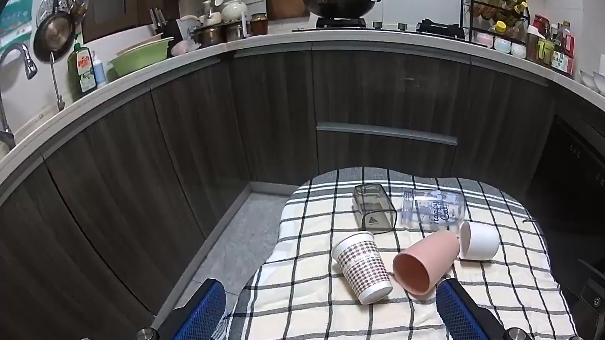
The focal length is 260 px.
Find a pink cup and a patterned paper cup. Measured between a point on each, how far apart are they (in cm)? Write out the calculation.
Pink cup: at (429, 249), depth ≈ 34.9 cm
Patterned paper cup: at (355, 253), depth ≈ 35.8 cm
Gap across the image ≈ 10.8 cm
Depth gap = 35.8 - 34.9 = 0.9 cm
Straight-line distance = sqrt(gap across the image^2 + depth gap^2) = sqrt(10.8^2 + 0.9^2) = 10.8 cm
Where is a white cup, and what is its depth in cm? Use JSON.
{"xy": [478, 240], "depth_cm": 37.0}
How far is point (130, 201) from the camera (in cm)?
57.2
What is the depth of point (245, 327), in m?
0.33
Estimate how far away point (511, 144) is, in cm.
83.9
